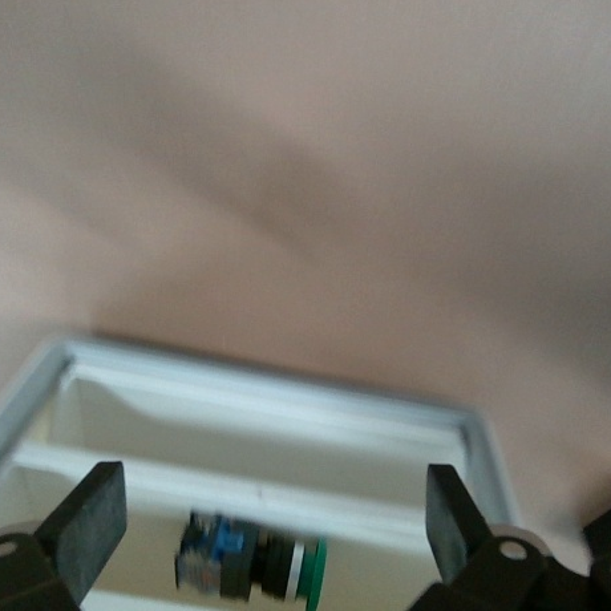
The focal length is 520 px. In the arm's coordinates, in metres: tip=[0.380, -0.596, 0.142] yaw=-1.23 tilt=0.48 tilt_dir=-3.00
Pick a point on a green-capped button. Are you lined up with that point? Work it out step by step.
Green-capped button: pixel (253, 563)
Spot straight below the gripper: (317, 264)
Offset right in the image: about -0.025 m
Offset up in the image: about -0.123 m
Image right, in the arm's axes = (cos(yaw), sin(yaw)) = (cos(-1.23), sin(-1.23)) = (0.334, -0.942)
Image up, in the arm's axes = (-sin(yaw), cos(yaw)) = (0.942, 0.334)
Move = offset right * image right + offset up * image up = -0.025 * (0.334, -0.942) + (-0.123) * (0.942, 0.334) = (-0.124, -0.018) m
Goal = tip + move = (0.380, -0.596) + (-0.124, -0.018) = (0.256, -0.614) m
Distance to move = sqrt((-0.124)^2 + (-0.018)^2) = 0.125 m
Lined up (within 0.02 m)? 0.125 >= 0.02, so no
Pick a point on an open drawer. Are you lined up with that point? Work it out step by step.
Open drawer: pixel (53, 373)
Spot straight below the gripper: (317, 264)
Offset right in the image: about -0.155 m
Offset up in the image: about -0.061 m
Image right, in the arm's axes = (cos(yaw), sin(yaw)) = (cos(-1.23), sin(-1.23)) = (0.334, -0.942)
Image up, in the arm's axes = (-sin(yaw), cos(yaw)) = (0.942, 0.334)
Move = offset right * image right + offset up * image up = -0.155 * (0.334, -0.942) + (-0.061) * (0.942, 0.334) = (-0.109, 0.126) m
Goal = tip + move = (0.380, -0.596) + (-0.109, 0.126) = (0.271, -0.470) m
Distance to move = sqrt((-0.109)^2 + 0.126^2) = 0.167 m
Lined up (within 0.02 m)? 0.167 >= 0.02, so no
